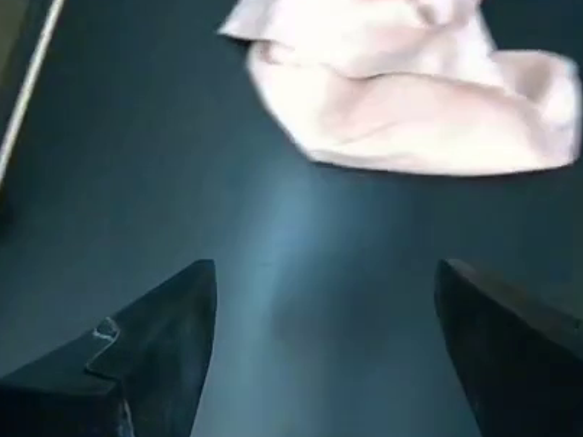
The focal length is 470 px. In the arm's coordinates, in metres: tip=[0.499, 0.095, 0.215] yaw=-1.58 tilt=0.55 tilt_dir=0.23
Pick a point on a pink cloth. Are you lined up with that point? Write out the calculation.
Pink cloth: pixel (413, 64)
Going straight down, the gripper lands at: (351, 287)
Gap right in the image: about 0.037 m
Gap up in the image: about 0.121 m
Image right, in the arm's axes = (cos(yaw), sin(yaw)) = (cos(-1.58), sin(-1.58)) = (-0.009, -1.000)
Image up, in the arm's axes = (-sin(yaw), cos(yaw)) = (1.000, -0.009)
Move = gap right * image right + gap up * image up = 0.037 * (-0.009, -1.000) + 0.121 * (1.000, -0.009) = (0.121, -0.038) m
Goal = tip + move = (0.499, 0.095) + (0.121, -0.038) = (0.620, 0.057) m
Distance to move = sqrt(0.121^2 + (-0.038)^2) = 0.127 m
Lined up (within 0.02 m)? 0.127 >= 0.02, so no
